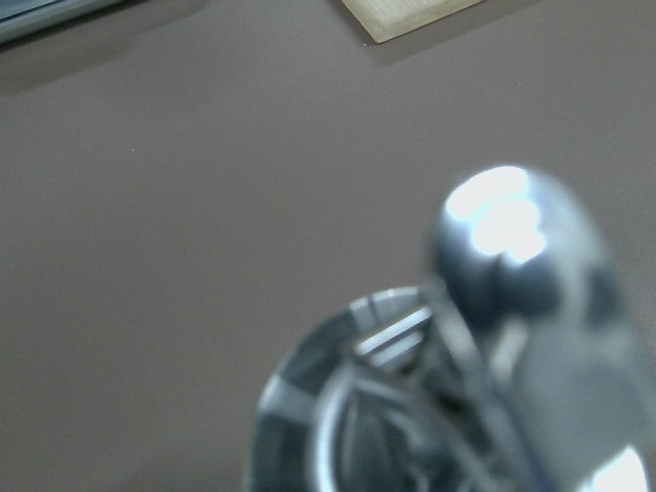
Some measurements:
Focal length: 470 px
What's the depth to point (545,165)?
(A) 73mm
(B) 142mm
(C) 38mm
(D) 276mm
Answer: (D)
From this vantage point, how far off is point (245,179)?
(A) 158mm
(B) 278mm
(C) 487mm
Answer: (B)
Could you estimate how far point (28,436) is from the camera?
(A) 218mm
(B) 111mm
Answer: (A)
how much further back is point (587,69) compared to point (293,423)
(A) 103mm
(B) 177mm
(C) 305mm
Answer: (A)
Point (201,425): less than 300mm from camera?
(A) No
(B) Yes
Answer: (B)
